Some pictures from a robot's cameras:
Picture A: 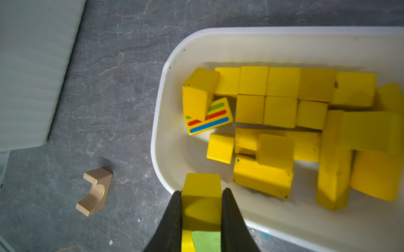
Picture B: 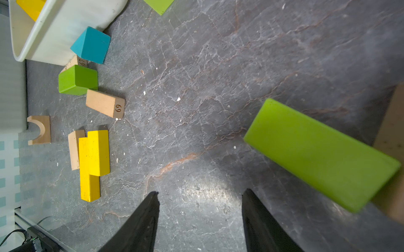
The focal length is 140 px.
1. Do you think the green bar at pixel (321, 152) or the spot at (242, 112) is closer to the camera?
the green bar at pixel (321, 152)
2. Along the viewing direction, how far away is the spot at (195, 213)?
14.0 centimeters
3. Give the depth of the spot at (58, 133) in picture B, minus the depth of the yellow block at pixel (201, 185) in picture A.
21.6 centimeters
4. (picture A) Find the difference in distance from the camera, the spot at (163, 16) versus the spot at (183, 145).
3.8 centimeters
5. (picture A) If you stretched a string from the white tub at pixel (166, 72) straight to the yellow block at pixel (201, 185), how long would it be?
12.1 centimeters
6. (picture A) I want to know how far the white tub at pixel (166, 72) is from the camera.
16.0 centimeters
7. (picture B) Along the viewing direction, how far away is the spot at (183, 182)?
14.7 centimeters
